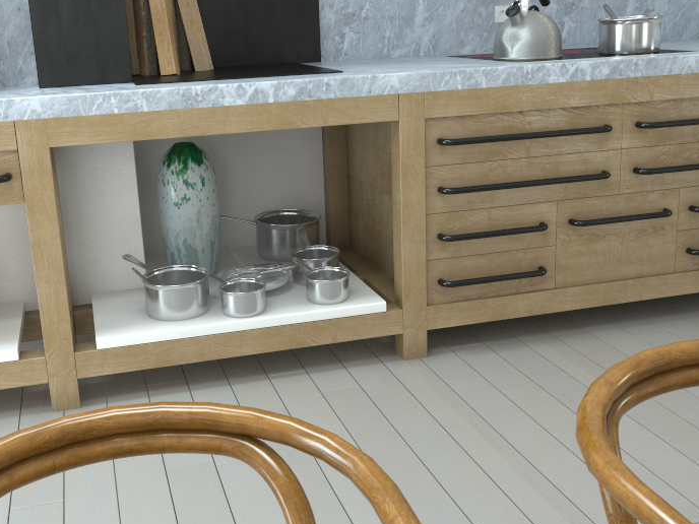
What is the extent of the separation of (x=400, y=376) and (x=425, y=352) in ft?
0.60

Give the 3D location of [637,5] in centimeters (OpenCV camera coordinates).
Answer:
(128, -114, 404)

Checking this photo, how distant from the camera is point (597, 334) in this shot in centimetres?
326

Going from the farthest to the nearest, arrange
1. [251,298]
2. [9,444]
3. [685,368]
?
[251,298]
[685,368]
[9,444]

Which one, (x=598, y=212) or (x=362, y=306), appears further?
(x=598, y=212)

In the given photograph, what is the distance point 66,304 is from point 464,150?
1.35 metres

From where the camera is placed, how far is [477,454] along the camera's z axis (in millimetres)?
2421

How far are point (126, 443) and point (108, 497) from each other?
1.34 metres

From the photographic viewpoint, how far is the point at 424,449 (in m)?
2.46

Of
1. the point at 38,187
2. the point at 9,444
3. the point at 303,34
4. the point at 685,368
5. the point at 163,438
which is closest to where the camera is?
the point at 9,444

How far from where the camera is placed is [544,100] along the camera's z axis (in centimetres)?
299

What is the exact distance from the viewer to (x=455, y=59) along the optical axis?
3407mm

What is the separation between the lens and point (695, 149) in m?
3.22

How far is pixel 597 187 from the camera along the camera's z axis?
315 cm

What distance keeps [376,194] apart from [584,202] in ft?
2.52

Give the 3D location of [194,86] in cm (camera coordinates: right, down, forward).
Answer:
(-46, -52, 264)

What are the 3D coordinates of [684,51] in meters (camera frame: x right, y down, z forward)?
(1.20, -0.76, 3.27)

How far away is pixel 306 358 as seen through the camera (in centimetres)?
312

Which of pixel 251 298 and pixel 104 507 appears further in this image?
pixel 251 298

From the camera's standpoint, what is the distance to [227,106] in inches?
106

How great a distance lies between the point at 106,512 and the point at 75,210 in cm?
128

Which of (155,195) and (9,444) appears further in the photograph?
(155,195)

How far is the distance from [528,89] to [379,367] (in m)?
1.04
